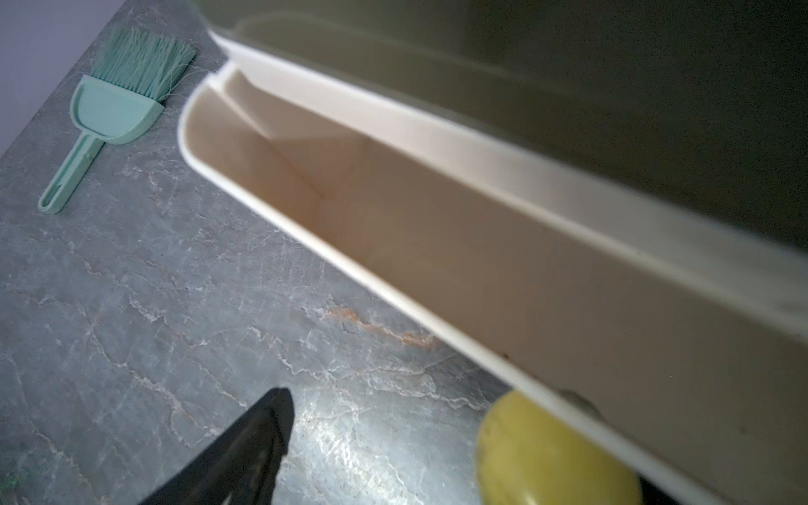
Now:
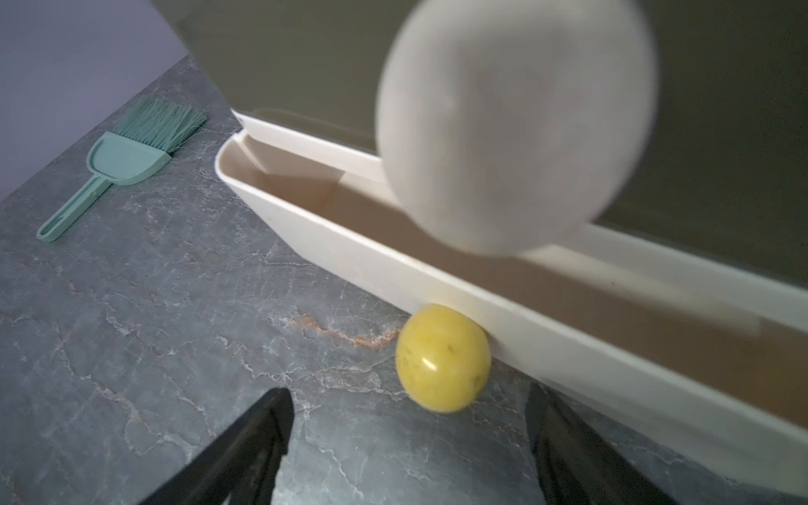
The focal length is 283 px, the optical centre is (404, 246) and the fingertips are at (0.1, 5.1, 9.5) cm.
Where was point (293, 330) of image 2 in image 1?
[331, 322]
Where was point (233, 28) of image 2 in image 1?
out of view
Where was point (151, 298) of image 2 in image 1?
[172, 281]
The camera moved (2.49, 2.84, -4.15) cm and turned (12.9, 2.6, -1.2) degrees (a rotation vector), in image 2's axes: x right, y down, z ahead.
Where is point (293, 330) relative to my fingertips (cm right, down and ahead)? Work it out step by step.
Match in image 1: (331, 322)
Lens distortion: small
Without the rotation = (331, 322) rotated by (-12.9, -2.6, 1.2) degrees = (307, 396)
Parallax in y = 396 − 330 = 66 px
Pixels from centre = 396 − 246 = 150 px
Depth = (focal length × move down − pixels from centre × move ahead) / parallax = (283 × 2.84 − 150 × (-4.15)) / 66 = (803.72 − (-622.5)) / 66 = 1426.22 / 66 = 21.6 cm
Right of the camera ≈ -8.6 cm
Down from the camera ≈ 6.0 cm
Offset = (right, down, depth) − fingertips = (-8.6, 6.0, 21.6) − (0.1, 5.1, 9.5) = (-8.7, 0.9, 12.1) cm
If I closed now, would that point be between the fingertips? no
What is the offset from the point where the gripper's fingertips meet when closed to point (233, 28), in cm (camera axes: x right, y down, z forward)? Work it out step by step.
Match in image 1: out of view, so can't triangulate
Depth by eye ≈ 8.5 cm
Right of the camera ≈ -5.2 cm
Down from the camera ≈ -6.1 cm
Offset = (right, down, depth) − fingertips = (-5.2, -6.1, 8.5) − (0.1, 5.1, 9.5) = (-5.3, -11.2, -1.0) cm
If I closed now, would that point be between the fingertips? no
